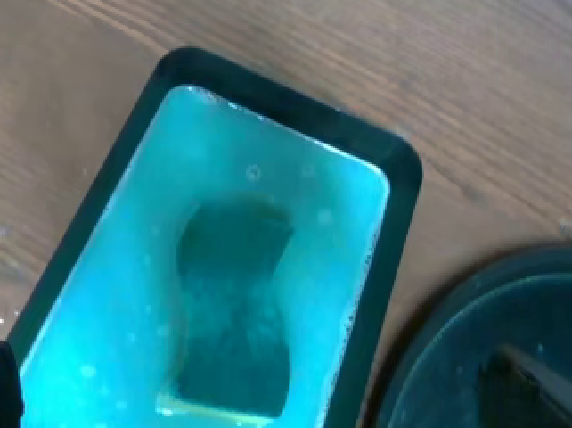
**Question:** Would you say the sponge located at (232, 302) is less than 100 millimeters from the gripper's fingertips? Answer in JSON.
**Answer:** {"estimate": false}

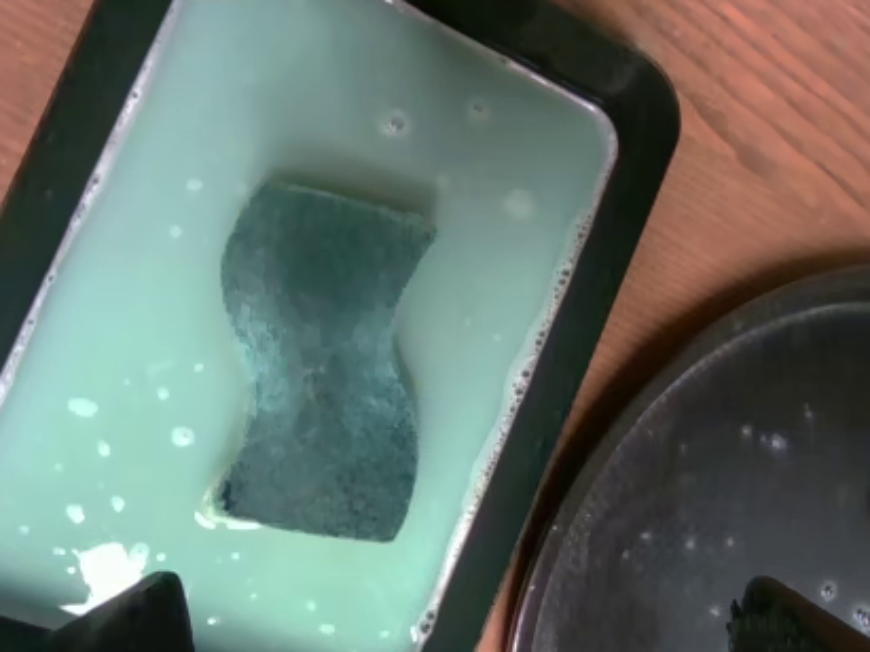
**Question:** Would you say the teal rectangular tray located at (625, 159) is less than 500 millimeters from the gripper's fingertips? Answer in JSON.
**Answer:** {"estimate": true}

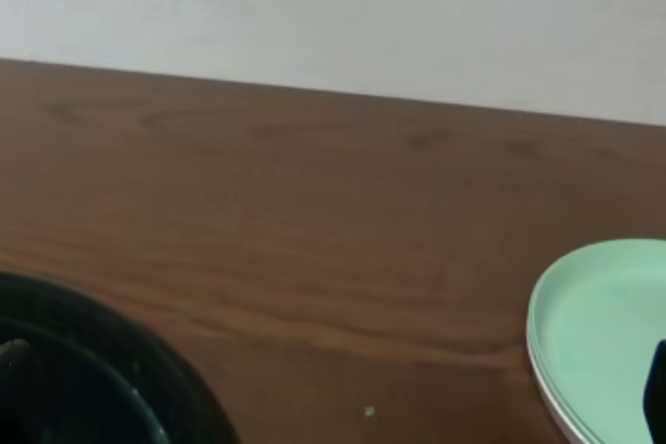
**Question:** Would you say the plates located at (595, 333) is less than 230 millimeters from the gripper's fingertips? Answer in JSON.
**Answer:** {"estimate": false}

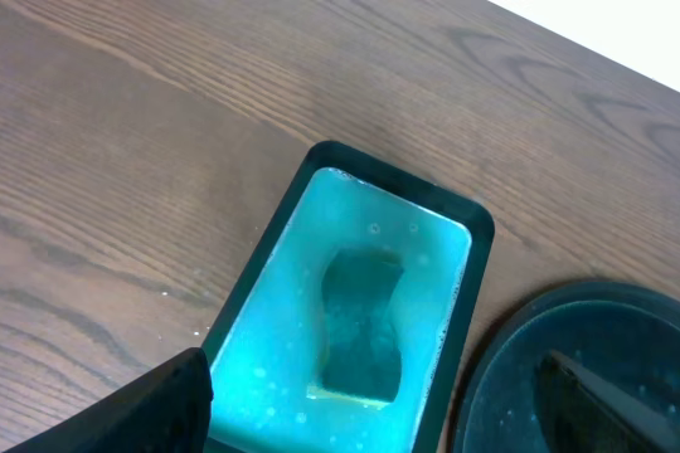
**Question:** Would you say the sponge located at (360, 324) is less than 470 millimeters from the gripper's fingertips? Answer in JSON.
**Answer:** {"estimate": true}

